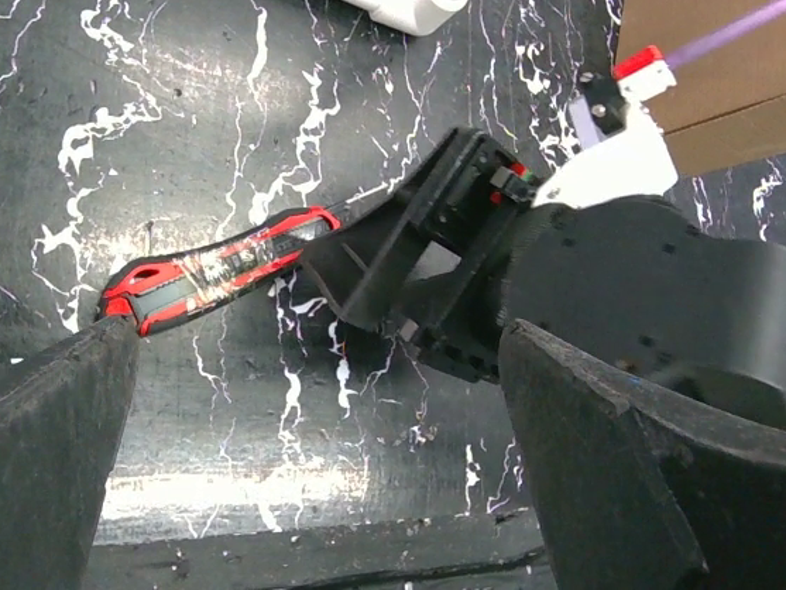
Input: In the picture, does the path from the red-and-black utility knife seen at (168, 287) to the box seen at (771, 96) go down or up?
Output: Up.
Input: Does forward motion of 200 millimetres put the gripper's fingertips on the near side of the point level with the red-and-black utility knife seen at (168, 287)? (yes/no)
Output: No.
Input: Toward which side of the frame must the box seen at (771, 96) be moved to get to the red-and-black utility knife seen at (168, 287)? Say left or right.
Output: Left.
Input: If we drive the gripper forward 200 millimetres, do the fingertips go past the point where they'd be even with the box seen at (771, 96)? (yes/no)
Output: No.
